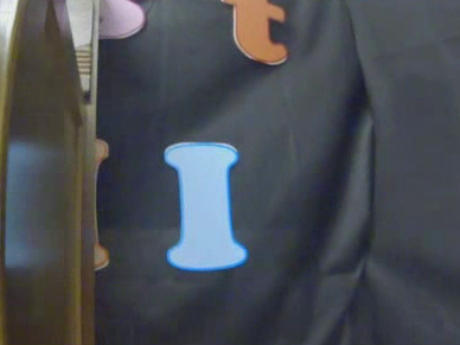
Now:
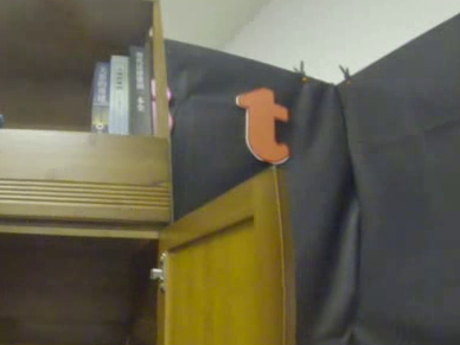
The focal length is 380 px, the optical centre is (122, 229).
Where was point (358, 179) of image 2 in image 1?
[370, 90]
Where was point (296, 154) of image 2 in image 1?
[296, 57]
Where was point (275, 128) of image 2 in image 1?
[269, 28]
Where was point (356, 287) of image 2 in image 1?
[368, 214]
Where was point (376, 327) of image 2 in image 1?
[393, 264]
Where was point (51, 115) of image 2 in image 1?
hidden
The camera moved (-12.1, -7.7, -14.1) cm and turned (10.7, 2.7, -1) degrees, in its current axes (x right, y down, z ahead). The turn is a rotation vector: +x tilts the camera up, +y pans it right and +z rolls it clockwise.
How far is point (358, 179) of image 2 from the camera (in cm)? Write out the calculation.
Same point in image 1: (370, 90)
Lens distortion: too large to triangulate
Estimated depth ~ 106.4 cm
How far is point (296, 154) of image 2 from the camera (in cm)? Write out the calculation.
Same point in image 1: (296, 57)
Lens distortion: too large to triangulate
Estimated depth ~ 110.6 cm
